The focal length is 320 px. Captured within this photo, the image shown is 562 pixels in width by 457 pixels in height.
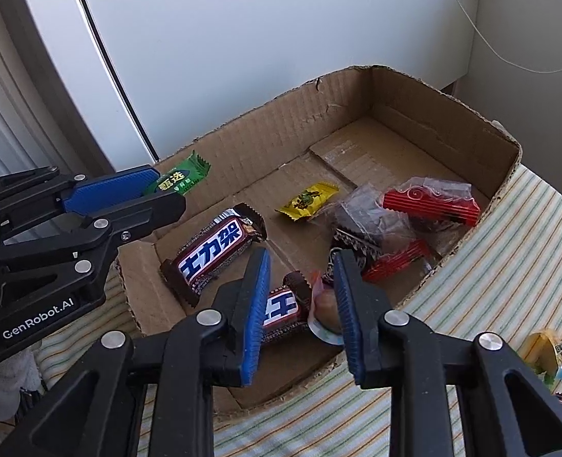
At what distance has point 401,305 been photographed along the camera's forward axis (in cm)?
13.5

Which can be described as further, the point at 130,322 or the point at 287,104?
the point at 287,104

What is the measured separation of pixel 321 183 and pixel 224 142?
0.085 metres

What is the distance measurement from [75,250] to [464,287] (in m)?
0.227

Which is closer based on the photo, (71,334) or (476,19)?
(71,334)

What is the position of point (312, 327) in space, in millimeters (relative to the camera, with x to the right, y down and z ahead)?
(17, 56, 169)

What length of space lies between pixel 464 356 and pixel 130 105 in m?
0.288

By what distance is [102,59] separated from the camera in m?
0.196

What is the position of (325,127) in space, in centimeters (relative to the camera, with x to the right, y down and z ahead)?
(4.1, -9.3, 28.0)

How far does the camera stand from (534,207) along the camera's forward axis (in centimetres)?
20.6

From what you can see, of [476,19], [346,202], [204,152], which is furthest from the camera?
[476,19]

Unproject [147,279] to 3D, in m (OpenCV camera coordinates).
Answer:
(-0.090, 0.037, 0.199)

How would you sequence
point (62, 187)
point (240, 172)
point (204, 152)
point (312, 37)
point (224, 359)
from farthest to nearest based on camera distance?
point (312, 37)
point (240, 172)
point (204, 152)
point (62, 187)
point (224, 359)

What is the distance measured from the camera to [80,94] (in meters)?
0.201

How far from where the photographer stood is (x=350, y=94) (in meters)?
0.272

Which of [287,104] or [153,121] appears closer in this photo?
[287,104]

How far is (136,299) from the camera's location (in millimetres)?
163

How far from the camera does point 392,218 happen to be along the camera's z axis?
18.9cm

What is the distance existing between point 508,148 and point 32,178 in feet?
1.033

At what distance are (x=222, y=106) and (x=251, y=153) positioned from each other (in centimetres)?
8.6

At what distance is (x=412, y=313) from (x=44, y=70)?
0.440 metres

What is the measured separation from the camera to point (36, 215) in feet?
0.450

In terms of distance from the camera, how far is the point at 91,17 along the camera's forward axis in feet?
0.554
